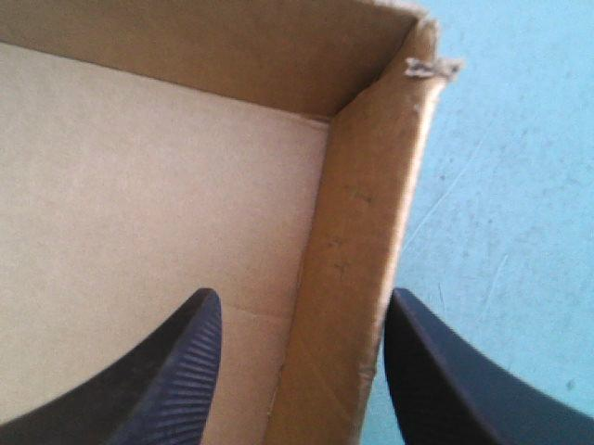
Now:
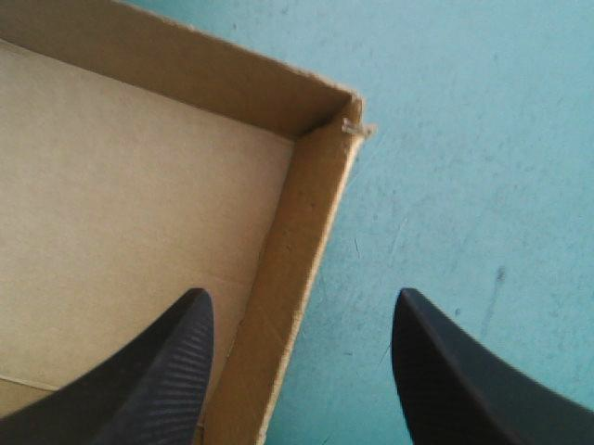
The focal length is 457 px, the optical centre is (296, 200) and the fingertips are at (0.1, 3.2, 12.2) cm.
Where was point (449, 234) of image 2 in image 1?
[561, 279]
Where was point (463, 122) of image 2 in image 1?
[580, 129]
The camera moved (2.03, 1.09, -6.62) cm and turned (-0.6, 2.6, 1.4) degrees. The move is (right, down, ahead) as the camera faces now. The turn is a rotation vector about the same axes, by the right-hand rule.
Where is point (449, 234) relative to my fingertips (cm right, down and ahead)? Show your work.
In image 1: (561, 279)
Lens distortion: small
Without the rotation = (561, 279) rotated by (0.6, -2.6, -1.4) degrees = (535, 266)
Shift in x = 535 - 449 = 86 px
Pixels from centre = 535 - 296 = 239 px
Depth = (focal length · move right - pixels from centre · move ahead) / shift = (457 · 2.03 - 239 · (-6.62)) / 86 = (927.71 - (-1582.18)) / 86 = 2509.89 / 86 = 29.2 cm
Right of the camera = (x - centre x) · depth / focal length = (449 - 296) · 29.2 / 457 = 9.8 cm
Down from the camera = (y - centre y) · depth / focal length = (234 - 200) · 29.2 / 457 = 2.2 cm
From the fingertips = (right, down, depth) - fingertips = (9.8, 2.2, 29.2) - (0.1, 3.2, 12.2) = (9.7, -1.0, 17.0) cm
Would the fingertips close on that exact spot? no
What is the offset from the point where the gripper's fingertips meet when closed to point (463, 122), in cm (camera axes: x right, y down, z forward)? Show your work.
In image 1: (580, 129)
Lens distortion: small
Without the rotation = (580, 129) rotated by (0.6, -2.6, -1.4) degrees = (551, 120)
Shift in x = 551 - 463 = 88 px
Pixels from centre = 551 - 296 = 255 px
Depth = (focal length · move right - pixels from centre · move ahead) / shift = (457 · 2.03 - 255 · (-6.62)) / 88 = (927.71 - (-1688.1)) / 88 = 2615.81 / 88 = 29.7 cm
Right of the camera = (x - centre x) · depth / focal length = (463 - 296) · 29.7 / 457 = 10.9 cm
Down from the camera = (y - centre y) · depth / focal length = (122 - 200) · 29.7 / 457 = -5.1 cm
From the fingertips = (right, down, depth) - fingertips = (10.9, -5.1, 29.7) - (0.1, 3.2, 12.2) = (10.8, -8.3, 17.5) cm
Would the fingertips close on that exact spot? no
